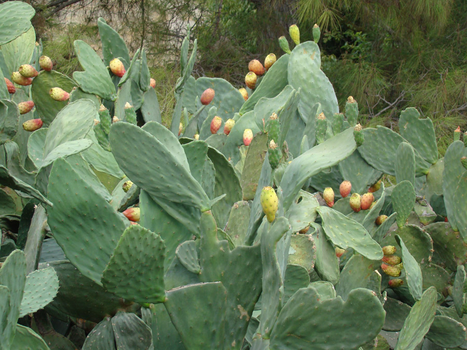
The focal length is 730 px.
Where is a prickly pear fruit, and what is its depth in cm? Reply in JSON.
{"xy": [269, 203], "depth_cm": 164.9}
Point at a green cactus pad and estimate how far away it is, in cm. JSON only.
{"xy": [85, 214], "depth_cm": 180.0}
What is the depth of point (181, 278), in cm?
188.1
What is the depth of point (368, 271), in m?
2.316
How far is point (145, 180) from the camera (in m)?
1.870
